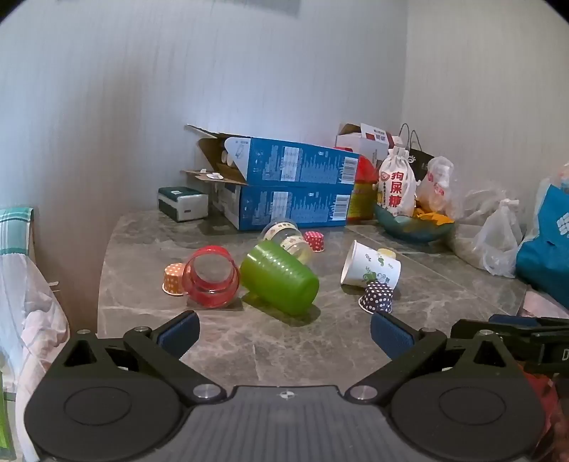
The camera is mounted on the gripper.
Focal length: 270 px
1. is the surface at (77, 316) further away than 30 cm from cam
Yes or no?
Yes.
2. is the surface at (243, 325) further away than 56 cm from cam
Yes or no?
No.
3. is the surface at (309, 220) further away than 160 cm from cam
Yes or no?
No.
4. is the surface at (265, 122) further away than 40 cm from cam
Yes or no?
Yes.
5. is the surface at (417, 233) further away than 100 cm from cam
Yes or no?
No.
6. is the surface at (66, 202) further away than 100 cm from cam
Yes or no?
No.
7. In this picture, how far from the camera is the surface at (462, 100)?
79 cm.
